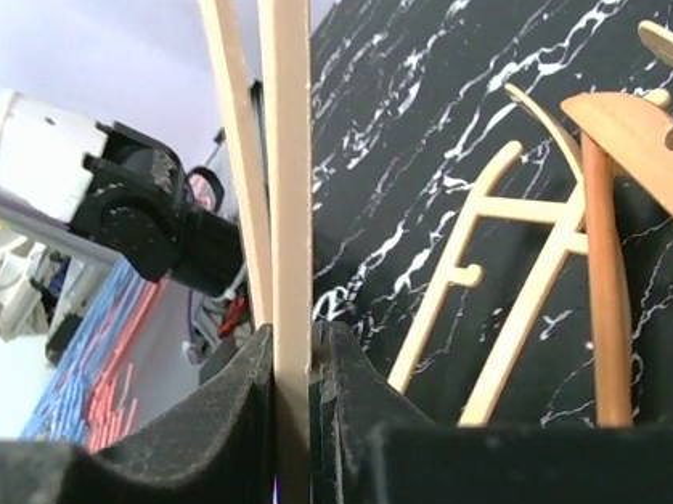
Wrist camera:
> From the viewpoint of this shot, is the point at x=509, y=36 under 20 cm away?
no
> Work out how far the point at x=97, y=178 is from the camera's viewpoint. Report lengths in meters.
0.419 m
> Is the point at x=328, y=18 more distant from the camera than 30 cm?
yes
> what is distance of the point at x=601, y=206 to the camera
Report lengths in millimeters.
207 mm
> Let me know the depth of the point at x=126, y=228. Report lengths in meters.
0.431 m
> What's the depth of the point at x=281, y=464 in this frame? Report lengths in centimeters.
10.3 cm
